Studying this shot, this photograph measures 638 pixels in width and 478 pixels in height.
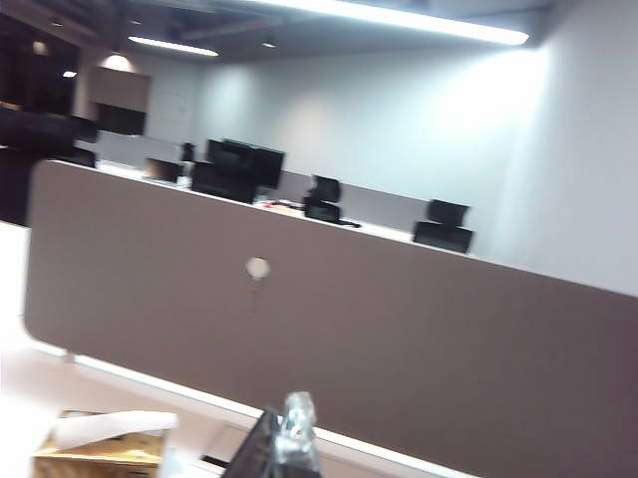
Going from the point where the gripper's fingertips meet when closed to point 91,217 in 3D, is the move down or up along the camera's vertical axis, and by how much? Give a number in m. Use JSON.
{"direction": "up", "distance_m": 0.070}

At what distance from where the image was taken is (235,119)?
4894mm

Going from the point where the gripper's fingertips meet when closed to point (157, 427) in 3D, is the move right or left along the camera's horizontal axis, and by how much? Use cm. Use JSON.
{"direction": "left", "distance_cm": 19.4}

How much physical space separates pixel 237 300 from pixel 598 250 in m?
1.817

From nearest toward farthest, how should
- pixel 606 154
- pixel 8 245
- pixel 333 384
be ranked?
pixel 333 384 → pixel 8 245 → pixel 606 154

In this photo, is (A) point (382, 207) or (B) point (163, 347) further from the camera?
(A) point (382, 207)

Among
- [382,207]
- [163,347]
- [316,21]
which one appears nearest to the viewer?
[163,347]

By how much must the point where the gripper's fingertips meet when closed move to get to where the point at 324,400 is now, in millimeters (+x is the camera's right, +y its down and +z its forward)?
(9, 221, 621)

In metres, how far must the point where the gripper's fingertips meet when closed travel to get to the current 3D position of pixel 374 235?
0.577

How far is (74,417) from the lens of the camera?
21.06 inches

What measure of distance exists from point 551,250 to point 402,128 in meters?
2.217

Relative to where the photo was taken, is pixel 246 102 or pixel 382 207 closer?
pixel 382 207

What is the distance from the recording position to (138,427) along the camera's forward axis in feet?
1.777

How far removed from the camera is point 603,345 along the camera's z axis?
625 mm

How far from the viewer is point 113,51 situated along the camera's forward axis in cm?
513.4

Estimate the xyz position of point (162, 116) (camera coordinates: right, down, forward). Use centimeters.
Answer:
(-182.3, -137.2, 513.1)

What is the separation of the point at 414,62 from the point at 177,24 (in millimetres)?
2677

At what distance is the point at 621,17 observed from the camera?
7.859ft

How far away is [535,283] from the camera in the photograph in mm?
632

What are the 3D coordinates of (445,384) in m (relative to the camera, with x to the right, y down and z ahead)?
(0.179, 0.219, 0.676)

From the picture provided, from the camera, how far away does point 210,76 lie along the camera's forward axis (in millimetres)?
4944

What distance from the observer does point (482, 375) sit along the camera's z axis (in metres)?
0.663

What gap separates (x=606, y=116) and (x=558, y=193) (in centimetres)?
47.9

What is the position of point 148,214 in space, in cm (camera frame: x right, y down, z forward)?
(-28.4, -3.7, 73.1)

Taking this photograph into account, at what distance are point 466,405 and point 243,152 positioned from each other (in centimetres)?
273.9

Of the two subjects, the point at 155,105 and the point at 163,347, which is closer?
the point at 163,347

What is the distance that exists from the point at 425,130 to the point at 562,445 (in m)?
3.874
